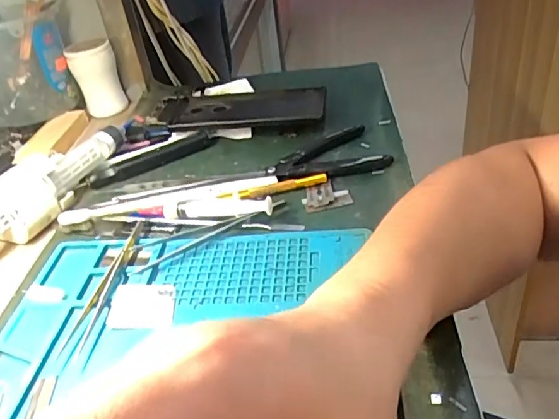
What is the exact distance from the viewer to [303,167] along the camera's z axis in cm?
44.1

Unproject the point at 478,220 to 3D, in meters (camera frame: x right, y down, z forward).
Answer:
(0.112, 0.006, 0.284)

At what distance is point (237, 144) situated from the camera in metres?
0.51

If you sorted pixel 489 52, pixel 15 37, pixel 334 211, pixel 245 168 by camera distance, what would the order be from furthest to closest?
pixel 489 52, pixel 15 37, pixel 245 168, pixel 334 211

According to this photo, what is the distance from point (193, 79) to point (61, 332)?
0.42 metres

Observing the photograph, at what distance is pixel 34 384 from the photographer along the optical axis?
294 mm

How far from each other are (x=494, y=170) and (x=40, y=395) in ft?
1.00

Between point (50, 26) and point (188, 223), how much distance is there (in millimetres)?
332

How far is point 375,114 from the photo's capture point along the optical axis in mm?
515

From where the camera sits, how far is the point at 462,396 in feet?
0.83

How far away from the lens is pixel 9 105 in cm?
57.0

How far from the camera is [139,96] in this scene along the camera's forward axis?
65.2 centimetres

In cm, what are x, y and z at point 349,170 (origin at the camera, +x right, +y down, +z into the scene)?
(6.1, -3.3, 43.3)

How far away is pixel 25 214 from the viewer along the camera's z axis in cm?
40.9

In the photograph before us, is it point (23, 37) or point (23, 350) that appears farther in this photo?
point (23, 37)

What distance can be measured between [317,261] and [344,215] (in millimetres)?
56

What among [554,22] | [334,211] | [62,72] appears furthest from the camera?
[554,22]

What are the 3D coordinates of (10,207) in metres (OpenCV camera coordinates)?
(-0.217, -0.002, 0.405)

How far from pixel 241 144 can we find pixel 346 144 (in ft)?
0.35

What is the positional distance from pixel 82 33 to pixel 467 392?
23.86 inches

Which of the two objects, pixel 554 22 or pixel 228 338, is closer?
pixel 228 338

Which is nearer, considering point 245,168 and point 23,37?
point 245,168

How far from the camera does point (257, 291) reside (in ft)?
1.11
